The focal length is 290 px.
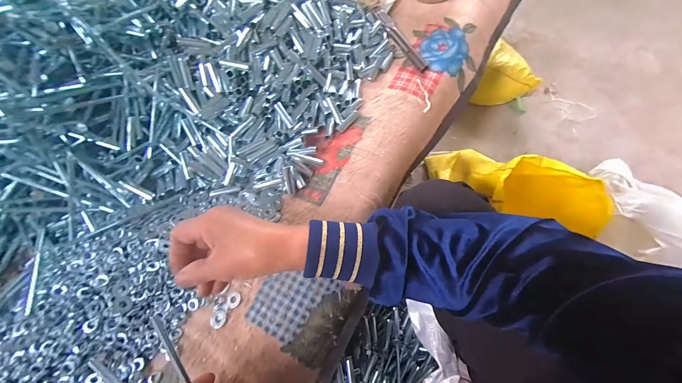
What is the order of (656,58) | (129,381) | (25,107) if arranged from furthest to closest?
(656,58) > (25,107) > (129,381)

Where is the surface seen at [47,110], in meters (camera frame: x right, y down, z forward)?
(-0.381, -0.105, 0.372)

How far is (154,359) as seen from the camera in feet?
1.040

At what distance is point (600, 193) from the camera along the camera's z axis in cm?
51.3

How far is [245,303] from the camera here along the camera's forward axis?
1.093 ft

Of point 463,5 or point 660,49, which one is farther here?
point 660,49

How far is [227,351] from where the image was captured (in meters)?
0.309

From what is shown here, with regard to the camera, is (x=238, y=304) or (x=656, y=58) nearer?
(x=238, y=304)

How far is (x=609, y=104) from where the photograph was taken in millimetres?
1043

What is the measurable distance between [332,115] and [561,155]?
3.063ft

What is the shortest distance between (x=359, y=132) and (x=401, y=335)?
13.67 inches

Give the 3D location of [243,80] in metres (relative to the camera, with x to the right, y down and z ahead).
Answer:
(-0.146, -0.167, 0.429)

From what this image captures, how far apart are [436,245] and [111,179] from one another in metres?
0.439

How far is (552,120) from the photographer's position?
107.7cm

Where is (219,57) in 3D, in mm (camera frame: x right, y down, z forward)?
(-178, -196, 418)

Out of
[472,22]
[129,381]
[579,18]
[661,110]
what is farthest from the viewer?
[579,18]

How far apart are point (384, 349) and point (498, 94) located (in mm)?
966

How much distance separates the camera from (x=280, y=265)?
0.244 m

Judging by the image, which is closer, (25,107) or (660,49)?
(25,107)

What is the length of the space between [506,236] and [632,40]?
1560 mm

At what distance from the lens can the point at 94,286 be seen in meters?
0.324

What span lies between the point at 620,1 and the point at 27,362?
2.078 meters

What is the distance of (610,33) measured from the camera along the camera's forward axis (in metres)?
1.190
